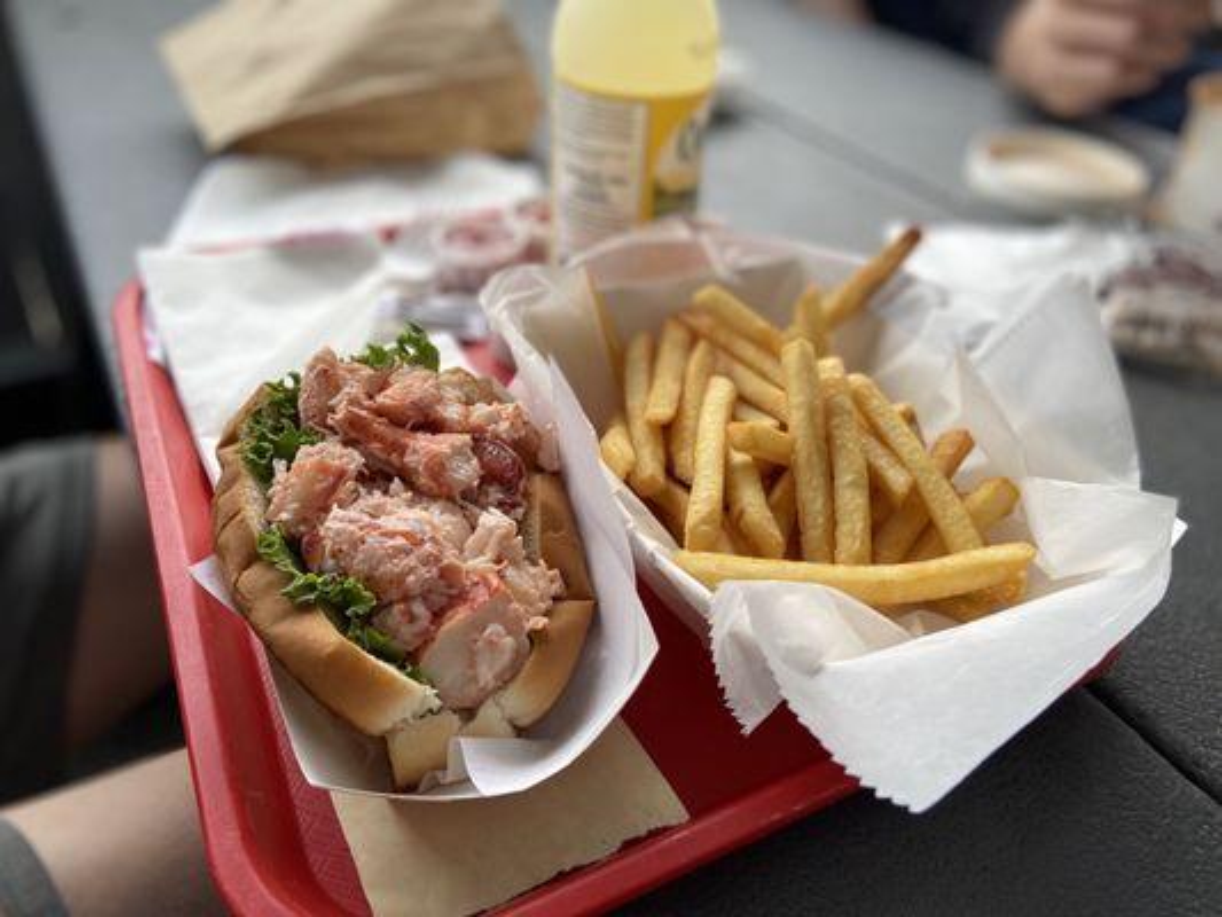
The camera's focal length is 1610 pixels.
How wide should I open the fingers to get around the french fry at [872, 578], in centimeters? approx. 1.1 cm
Quick check: the hot dog bun at [374, 677] wider than 5 cm? yes
How wide must the gripper open to fit around the pile of french fries, in centimeters? approx. 13.6 cm
The french fry at [872, 578] length, in centimeters? approx. 10.4 cm
For the log: distance between the pile of french fries at [803, 459] and the hot dog bun at [374, 677], in centimeters? approx. 15.9 cm
Find the distance between the pile of french fries and the camera. In centimeters, please. approx. 52.3 cm
